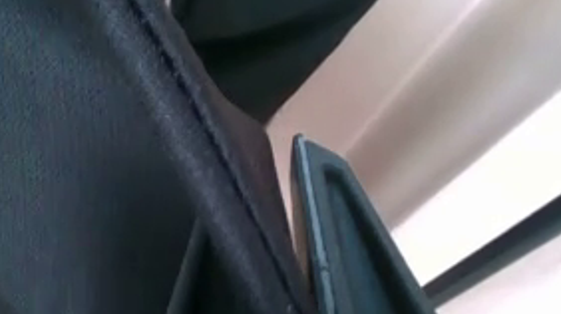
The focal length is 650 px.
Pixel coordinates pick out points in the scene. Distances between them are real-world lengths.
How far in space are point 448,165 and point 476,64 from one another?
0.454ft

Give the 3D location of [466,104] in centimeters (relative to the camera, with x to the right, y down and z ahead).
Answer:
(19.0, -5.4, 68.3)

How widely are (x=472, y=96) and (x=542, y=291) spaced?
261 millimetres

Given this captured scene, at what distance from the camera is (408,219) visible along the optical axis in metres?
0.83

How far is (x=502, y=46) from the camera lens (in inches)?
24.61

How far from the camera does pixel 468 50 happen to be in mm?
646

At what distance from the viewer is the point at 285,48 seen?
1.896 feet

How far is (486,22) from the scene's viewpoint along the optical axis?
2.035 ft

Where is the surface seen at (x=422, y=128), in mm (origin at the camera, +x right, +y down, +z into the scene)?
(156, -32, 732)

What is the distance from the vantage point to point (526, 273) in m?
0.76

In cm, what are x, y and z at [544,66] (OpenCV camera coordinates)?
(23.9, -8.2, 61.2)

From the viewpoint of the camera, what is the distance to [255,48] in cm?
57.2

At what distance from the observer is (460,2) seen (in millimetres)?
625

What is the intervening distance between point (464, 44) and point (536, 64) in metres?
0.07

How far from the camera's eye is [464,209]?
2.522ft
